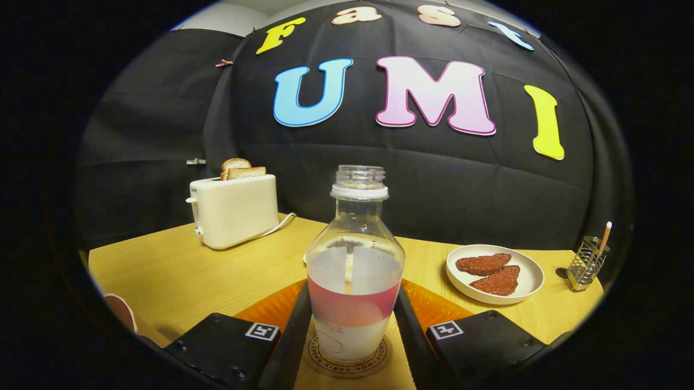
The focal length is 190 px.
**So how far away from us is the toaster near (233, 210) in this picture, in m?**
0.368 m, roughly.

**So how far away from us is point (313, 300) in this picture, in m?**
0.102 m, roughly.

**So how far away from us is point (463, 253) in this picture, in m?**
0.333 m, roughly.

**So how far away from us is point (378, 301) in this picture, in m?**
0.092 m, roughly.

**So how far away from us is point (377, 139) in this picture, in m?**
0.519 m, roughly.

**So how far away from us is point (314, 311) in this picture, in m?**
0.105 m, roughly.

